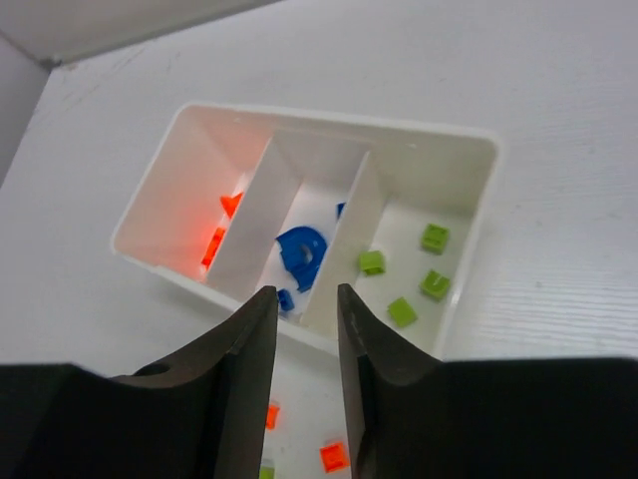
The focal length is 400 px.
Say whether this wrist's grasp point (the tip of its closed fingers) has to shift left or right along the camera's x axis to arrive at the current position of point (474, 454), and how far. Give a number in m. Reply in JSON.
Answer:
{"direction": "right", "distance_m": 0.017}

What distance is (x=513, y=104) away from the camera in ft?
1.029

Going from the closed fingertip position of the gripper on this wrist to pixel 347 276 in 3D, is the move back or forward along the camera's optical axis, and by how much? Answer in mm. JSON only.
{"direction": "forward", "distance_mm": 141}

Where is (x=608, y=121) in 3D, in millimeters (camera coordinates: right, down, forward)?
(207, -87, 280)

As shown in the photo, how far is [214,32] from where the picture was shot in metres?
0.512

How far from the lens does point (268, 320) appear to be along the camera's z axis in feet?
0.388

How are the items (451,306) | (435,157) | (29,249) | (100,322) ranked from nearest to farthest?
(451,306), (435,157), (100,322), (29,249)

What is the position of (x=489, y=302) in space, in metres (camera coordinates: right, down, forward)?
(0.116, 0.042, 0.270)

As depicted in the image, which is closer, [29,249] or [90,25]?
[29,249]

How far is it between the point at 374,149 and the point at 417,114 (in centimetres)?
10.4

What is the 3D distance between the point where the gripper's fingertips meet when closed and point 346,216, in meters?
0.121

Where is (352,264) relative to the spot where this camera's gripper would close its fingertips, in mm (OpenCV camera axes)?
(28, -3, 143)

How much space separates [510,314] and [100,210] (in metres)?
0.462

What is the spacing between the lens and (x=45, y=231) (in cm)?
51.1

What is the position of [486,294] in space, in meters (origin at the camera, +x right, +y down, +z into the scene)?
(0.115, 0.036, 0.273)

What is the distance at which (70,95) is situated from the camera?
2.011 feet

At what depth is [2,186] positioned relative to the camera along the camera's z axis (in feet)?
1.965

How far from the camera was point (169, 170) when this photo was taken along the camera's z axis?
1.099ft

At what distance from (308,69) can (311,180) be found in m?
0.144

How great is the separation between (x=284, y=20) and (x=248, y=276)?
32.1 cm

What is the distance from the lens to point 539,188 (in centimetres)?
28.3

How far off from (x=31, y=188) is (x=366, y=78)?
504 millimetres

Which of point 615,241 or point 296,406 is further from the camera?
point 296,406

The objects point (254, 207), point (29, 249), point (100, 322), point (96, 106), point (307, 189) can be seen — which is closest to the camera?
point (254, 207)

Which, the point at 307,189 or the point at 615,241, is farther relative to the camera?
the point at 307,189

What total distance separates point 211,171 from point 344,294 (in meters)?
0.279

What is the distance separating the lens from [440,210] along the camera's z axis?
0.299m
